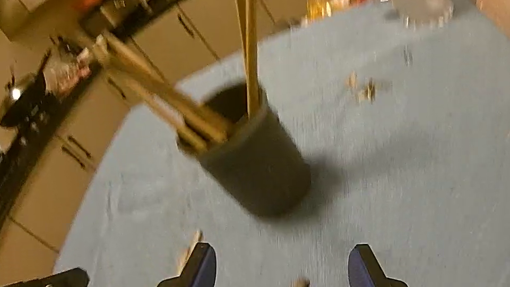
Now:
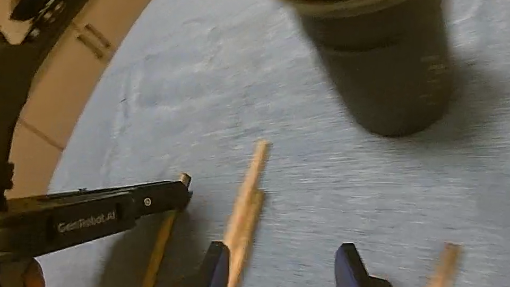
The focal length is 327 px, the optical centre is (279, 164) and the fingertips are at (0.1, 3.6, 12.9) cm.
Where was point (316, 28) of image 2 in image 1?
[211, 168]
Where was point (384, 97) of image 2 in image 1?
[254, 196]
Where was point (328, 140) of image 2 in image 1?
[235, 225]
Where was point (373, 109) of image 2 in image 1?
[254, 203]
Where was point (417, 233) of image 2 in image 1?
[284, 276]
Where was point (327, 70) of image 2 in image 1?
[220, 185]
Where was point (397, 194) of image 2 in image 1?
[273, 254]
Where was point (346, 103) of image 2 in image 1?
[240, 202]
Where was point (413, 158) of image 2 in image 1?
[283, 230]
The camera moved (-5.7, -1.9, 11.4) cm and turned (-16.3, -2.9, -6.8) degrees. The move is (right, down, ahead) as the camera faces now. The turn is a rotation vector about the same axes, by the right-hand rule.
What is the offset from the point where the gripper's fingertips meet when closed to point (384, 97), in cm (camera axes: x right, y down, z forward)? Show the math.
Same point in image 1: (254, 196)
Lens distortion: small
With the camera's turn undone = (254, 196) rotated by (16.3, 2.9, 6.8) degrees = (272, 100)
Disparity in x = 272 - 384 = -112 px
Pixels from centre = 272 - 279 = -7 px
Depth = (focal length * move right - pixels from centre * move ahead) / disparity = (327 * (-5.7) - (-7) * 11.4) / (-112) = (-1863.9 - (-79.8)) / (-112) = -1784.1 / (-112) = 15.9 cm
Right of the camera ~ 5.4 cm
Down from the camera ~ -3.4 cm
From the fingertips = (right, down, depth) - fingertips = (5.4, -3.4, 15.9) - (0.1, 3.6, 12.9) = (5.3, -7.0, 3.0) cm
Is that point where the fingertips would close? no
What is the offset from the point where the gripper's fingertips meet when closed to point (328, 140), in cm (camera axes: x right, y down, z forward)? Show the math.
Same point in image 1: (235, 225)
Lens distortion: small
With the camera's turn undone = (235, 225) rotated by (16.3, 2.9, 6.8) degrees = (251, 127)
Disparity in x = 251 - 328 = -77 px
Pixels from centre = 251 - 279 = -28 px
Depth = (focal length * move right - pixels from centre * move ahead) / disparity = (327 * (-5.7) - (-28) * 11.4) / (-77) = (-1863.9 - (-319.2)) / (-77) = -1544.7 / (-77) = 20.1 cm
Right of the camera = (x - centre x) * depth / focal length = (328 - 279) * 20.1 / 327 = 3.0 cm
Down from the camera = (y - centre y) * depth / focal length = (140 - 164) * 20.1 / 327 = -1.5 cm
From the fingertips = (right, down, depth) - fingertips = (3.0, -1.5, 20.1) - (0.1, 3.6, 12.9) = (2.9, -5.1, 7.2) cm
Is that point where the fingertips would close? no
